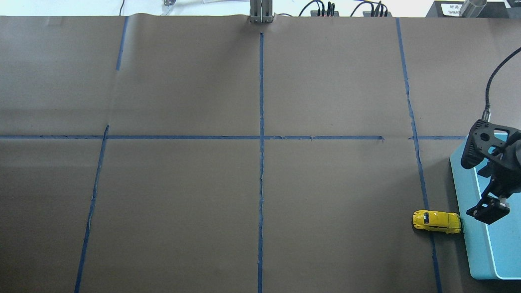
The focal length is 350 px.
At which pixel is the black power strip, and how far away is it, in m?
(382, 11), 1.128 m
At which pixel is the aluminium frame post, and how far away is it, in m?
(260, 11), 0.990 m
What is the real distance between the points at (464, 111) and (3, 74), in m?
1.258
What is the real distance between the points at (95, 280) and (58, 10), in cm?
94.8
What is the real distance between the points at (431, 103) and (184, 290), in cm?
78.7
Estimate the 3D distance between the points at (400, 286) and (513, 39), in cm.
81.1
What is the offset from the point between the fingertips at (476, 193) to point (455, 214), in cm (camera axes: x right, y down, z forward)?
2.1, 5.3, 11.6
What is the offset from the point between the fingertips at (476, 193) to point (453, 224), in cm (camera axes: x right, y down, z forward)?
0.8, 7.6, 10.5
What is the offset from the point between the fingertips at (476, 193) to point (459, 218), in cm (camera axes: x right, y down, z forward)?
3.1, 6.1, 11.8
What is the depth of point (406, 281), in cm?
77.4
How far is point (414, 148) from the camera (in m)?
0.890
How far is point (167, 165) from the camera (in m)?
0.865
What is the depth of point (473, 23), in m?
1.034
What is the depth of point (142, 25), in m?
1.018
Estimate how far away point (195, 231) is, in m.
0.812
